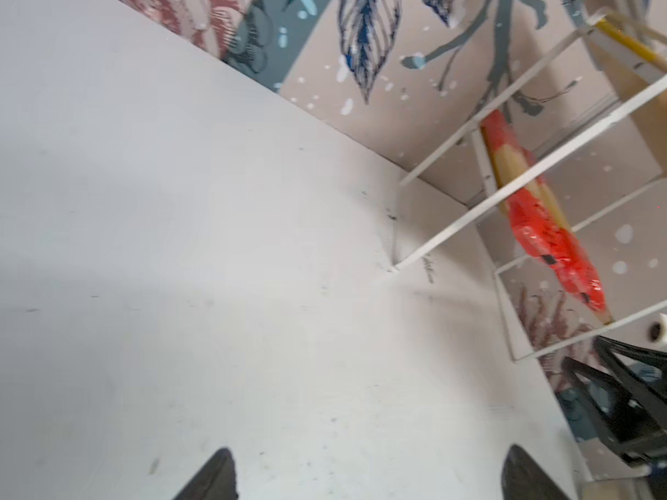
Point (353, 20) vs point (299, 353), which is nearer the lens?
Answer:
point (299, 353)
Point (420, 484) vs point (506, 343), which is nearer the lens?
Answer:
point (420, 484)
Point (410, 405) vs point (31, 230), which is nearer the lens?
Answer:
point (31, 230)
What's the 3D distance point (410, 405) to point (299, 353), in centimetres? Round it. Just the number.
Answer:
14
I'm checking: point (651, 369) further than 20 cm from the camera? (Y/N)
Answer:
Y.
